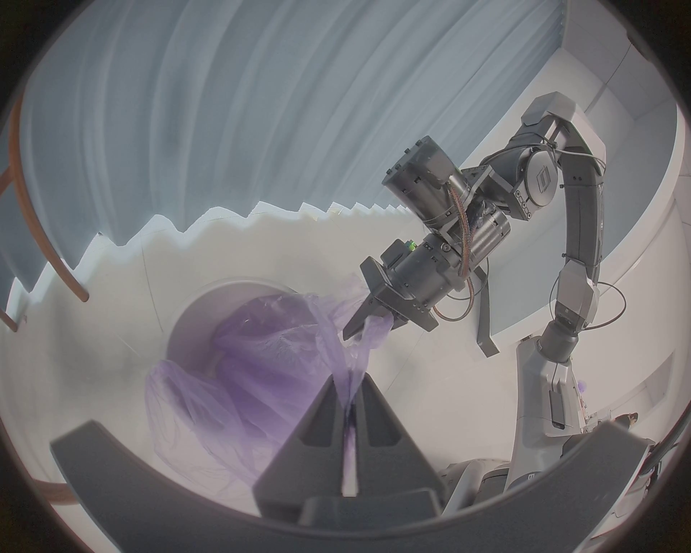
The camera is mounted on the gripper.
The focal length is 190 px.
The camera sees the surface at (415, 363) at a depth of 24.9 inches.
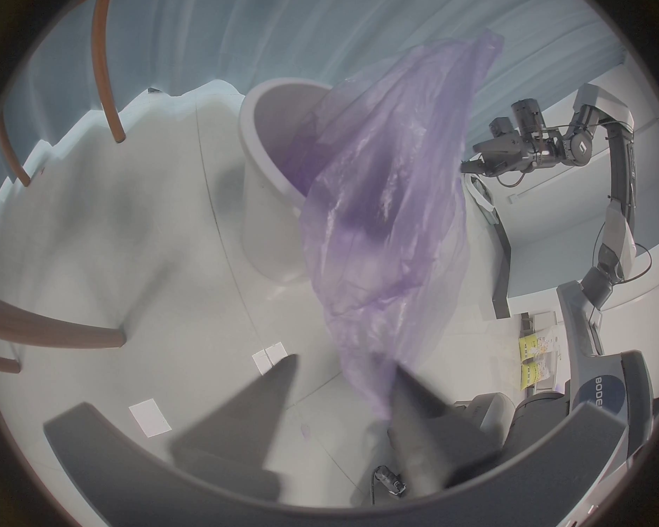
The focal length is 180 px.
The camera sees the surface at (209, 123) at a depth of 12.9 inches.
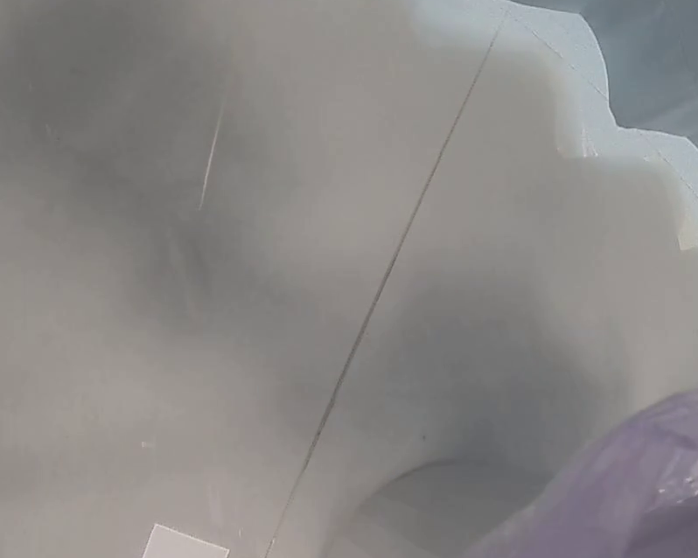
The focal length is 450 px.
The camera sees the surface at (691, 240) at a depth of 18.4 inches.
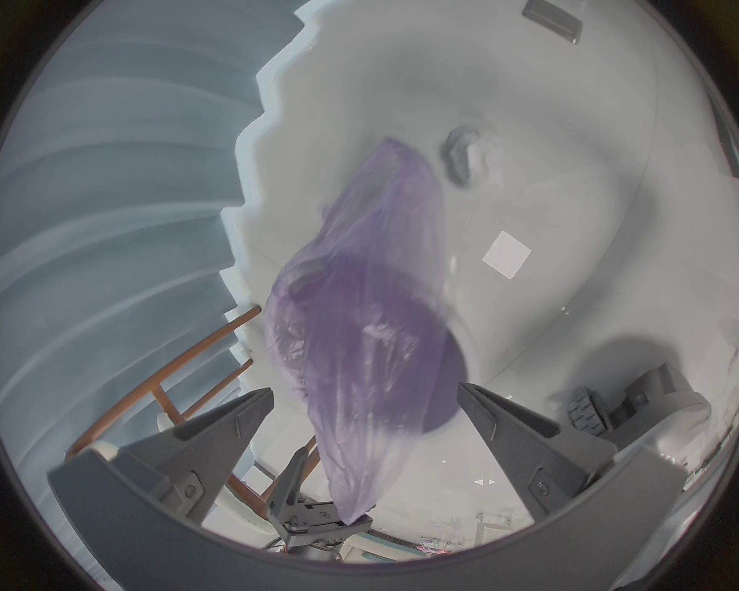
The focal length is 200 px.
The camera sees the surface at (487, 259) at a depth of 12.2 inches.
